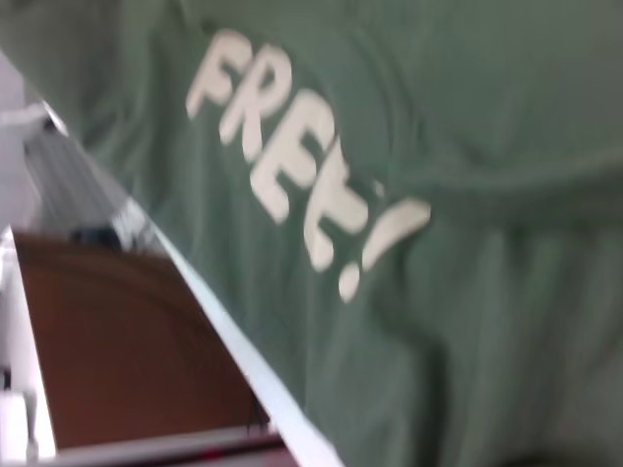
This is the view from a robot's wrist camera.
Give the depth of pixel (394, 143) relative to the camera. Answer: approximately 0.242 metres
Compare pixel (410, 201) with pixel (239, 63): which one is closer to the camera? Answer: pixel (410, 201)
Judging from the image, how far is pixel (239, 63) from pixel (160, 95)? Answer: approximately 0.068 metres
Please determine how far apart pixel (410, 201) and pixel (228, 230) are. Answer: approximately 0.106 metres
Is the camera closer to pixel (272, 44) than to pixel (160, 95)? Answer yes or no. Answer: yes
